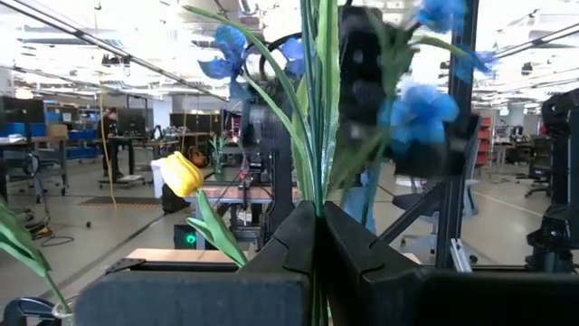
The actual distance between the spot at [84, 19] and the spot at [520, 240] is close to 6.02 m.
The distance between the lens and the spot at [84, 19] is 3.99 m.
The spot at [25, 170] lies at roughly 4.15 m from the camera.
Between the spot at [193, 111] and the spot at [506, 45], the distance is 5.05 m.
From the viewpoint of this photo, the spot at [506, 45] is 4.34 m away.
A string stretched from the spot at [96, 34] to the spot at [514, 235] would measure 6.02 m.
Along the camera's viewing axis, the spot at [520, 240] is 3.04 m out.
The spot at [96, 34] sits deeper in the scene than the spot at [514, 235], by 1.12 m.
